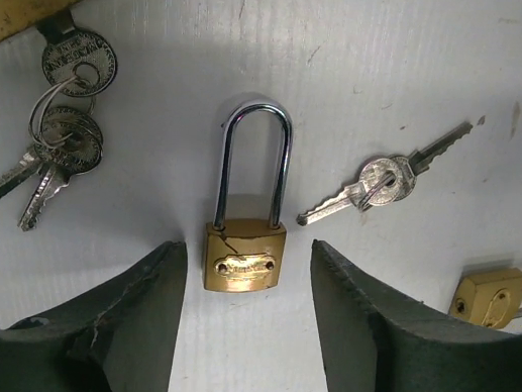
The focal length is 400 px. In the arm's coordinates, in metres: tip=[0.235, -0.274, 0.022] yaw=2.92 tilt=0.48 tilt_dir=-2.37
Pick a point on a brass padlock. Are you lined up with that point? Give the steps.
Brass padlock: pixel (243, 249)
Where the gripper would land: (246, 248)
Error right in the image ≈ -0.002 m
Error up in the image ≈ 0.003 m
Image right, in the arm's axes = (cos(yaw), sin(yaw)) = (cos(2.92), sin(2.92)) = (-0.976, 0.220)
Image up, in the arm's axes = (-sin(yaw), cos(yaw)) = (-0.220, -0.976)
Move = error right * image right + error up * image up = -0.002 * (-0.976, 0.220) + 0.003 * (-0.220, -0.976) = (0.001, -0.003) m
Target = tip + move = (0.235, -0.274) + (0.001, -0.003) = (0.236, -0.277) m
Distance to move = sqrt(0.001^2 + (-0.003)^2) = 0.003 m
Lined up (within 0.02 m)? 0.003 < 0.02, so yes
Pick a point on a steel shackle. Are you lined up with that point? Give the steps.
Steel shackle: pixel (255, 105)
Where the gripper would land: (246, 248)
Error right in the image ≈ 0.004 m
Error up in the image ≈ 0.053 m
Image right, in the arm's axes = (cos(yaw), sin(yaw)) = (cos(2.92), sin(2.92)) = (-0.976, 0.220)
Image up, in the arm's axes = (-sin(yaw), cos(yaw)) = (-0.220, -0.976)
Move = error right * image right + error up * image up = 0.004 * (-0.976, 0.220) + 0.053 * (-0.220, -0.976) = (-0.016, -0.051) m
Target = tip + move = (0.235, -0.274) + (-0.016, -0.051) = (0.219, -0.325) m
Distance to move = sqrt((-0.016)^2 + (-0.051)^2) = 0.053 m
Lined up (within 0.02 m)? 0.053 >= 0.02, so no
